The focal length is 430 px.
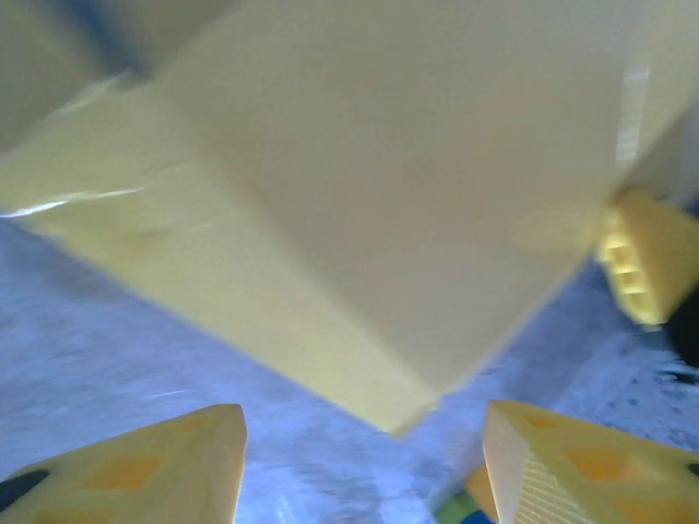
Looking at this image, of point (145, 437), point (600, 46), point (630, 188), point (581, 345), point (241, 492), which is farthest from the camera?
point (581, 345)

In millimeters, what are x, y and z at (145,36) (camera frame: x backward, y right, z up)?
(-73, -36, 39)

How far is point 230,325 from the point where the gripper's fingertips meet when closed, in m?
0.050

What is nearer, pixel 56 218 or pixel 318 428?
pixel 56 218

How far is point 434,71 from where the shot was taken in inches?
4.37

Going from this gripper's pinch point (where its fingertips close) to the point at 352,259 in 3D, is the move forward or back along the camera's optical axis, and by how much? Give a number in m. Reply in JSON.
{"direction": "forward", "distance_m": 0.042}

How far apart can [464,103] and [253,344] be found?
96 millimetres

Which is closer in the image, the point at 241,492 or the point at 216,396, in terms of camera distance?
the point at 216,396

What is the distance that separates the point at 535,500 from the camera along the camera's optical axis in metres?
0.067

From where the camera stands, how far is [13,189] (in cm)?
7.5

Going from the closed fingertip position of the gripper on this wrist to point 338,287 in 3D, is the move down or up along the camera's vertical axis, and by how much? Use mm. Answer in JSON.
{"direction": "up", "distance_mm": 27}

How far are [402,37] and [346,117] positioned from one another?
0.073ft

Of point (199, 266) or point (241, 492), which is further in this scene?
point (241, 492)

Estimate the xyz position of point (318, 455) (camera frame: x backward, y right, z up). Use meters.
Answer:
(-0.200, -0.017, -0.091)

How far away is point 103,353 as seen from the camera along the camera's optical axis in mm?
104

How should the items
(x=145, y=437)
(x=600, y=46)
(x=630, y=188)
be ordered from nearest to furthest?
(x=145, y=437)
(x=600, y=46)
(x=630, y=188)

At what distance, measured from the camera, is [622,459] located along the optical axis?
68 mm

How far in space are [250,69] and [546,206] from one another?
0.478 ft

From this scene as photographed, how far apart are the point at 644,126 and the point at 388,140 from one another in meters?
0.150

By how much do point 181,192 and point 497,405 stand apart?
79mm

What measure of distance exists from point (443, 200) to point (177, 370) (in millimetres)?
98

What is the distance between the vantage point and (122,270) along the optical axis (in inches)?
3.73

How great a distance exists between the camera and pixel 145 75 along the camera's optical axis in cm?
7.6

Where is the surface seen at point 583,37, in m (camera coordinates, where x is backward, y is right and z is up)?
(-0.136, 0.074, 0.072)

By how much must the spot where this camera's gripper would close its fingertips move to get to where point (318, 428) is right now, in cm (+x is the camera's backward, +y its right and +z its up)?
(-9.2, -1.7, -3.7)

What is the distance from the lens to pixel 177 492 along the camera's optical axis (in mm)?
62

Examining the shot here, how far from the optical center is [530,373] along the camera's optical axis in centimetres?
31.7
